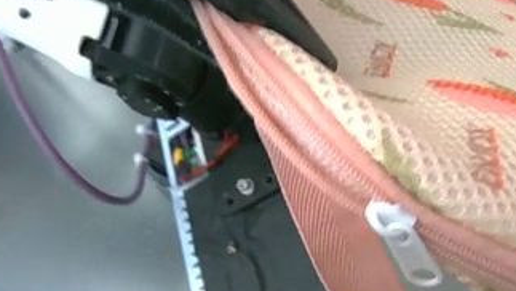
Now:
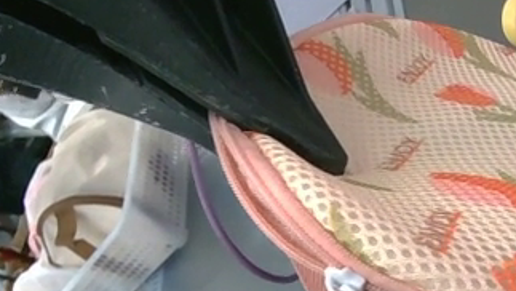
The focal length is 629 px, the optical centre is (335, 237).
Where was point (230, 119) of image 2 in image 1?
[221, 6]
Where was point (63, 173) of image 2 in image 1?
out of view
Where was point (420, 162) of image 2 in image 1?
[406, 68]
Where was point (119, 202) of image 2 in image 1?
out of view
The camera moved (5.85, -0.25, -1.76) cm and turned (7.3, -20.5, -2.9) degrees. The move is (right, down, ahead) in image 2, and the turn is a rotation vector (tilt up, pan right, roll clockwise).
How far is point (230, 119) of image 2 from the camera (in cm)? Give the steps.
Same point in image 1: (221, 6)
Lens distortion: small
Without the rotation = (221, 6) rotated by (-7.3, 20.5, 2.9) degrees = (458, 94)
Disparity in x = 458 - 230 = 228 px
Pixels from centre = 458 - 335 = 123 px
Depth = (focal length * move right - pixels from centre * move ahead) / disparity = (629 * 5.85 - 123 * (-1.76)) / 228 = (3679.65 - (-216.48)) / 228 = 3896.13 / 228 = 17.1 cm
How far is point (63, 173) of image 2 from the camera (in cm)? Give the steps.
Same point in image 1: out of view, so can't triangulate
Depth ~ 80.2 cm
